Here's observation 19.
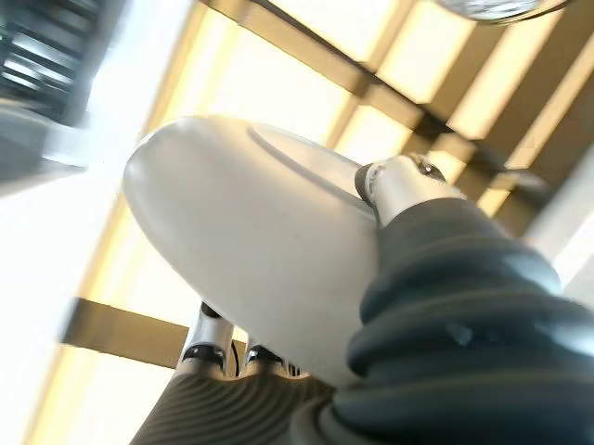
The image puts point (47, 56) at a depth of 9.2 inches.
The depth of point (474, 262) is 2.0 inches.
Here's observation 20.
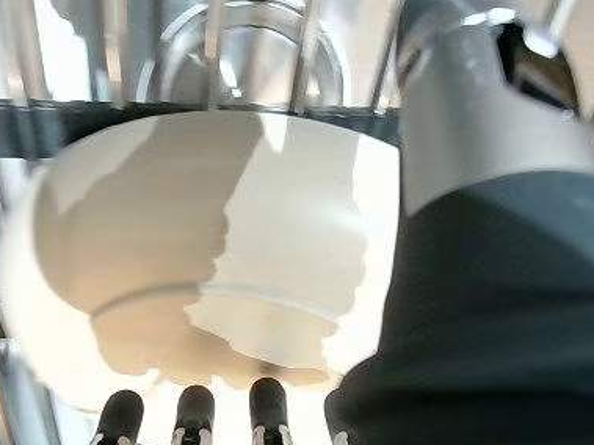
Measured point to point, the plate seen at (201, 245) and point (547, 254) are 3.7 inches apart.
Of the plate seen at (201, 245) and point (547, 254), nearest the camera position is point (547, 254).
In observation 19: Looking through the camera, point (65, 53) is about 9.5 inches away.
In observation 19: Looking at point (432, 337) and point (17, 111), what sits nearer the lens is point (432, 337).
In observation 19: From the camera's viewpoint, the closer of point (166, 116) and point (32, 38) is point (32, 38).
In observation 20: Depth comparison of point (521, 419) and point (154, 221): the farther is point (154, 221).
